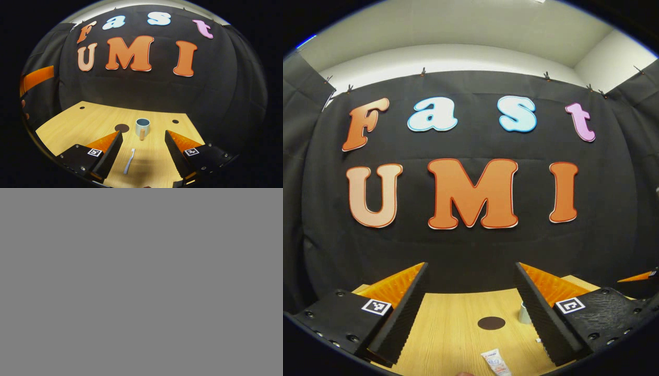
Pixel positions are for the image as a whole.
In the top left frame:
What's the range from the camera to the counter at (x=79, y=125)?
I'd say 42.0 cm.
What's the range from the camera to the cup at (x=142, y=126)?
I'd say 39.4 cm.
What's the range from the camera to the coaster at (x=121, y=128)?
I'd say 48.2 cm.
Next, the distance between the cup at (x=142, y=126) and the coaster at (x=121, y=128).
It comes to 16.7 cm.
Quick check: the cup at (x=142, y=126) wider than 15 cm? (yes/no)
No
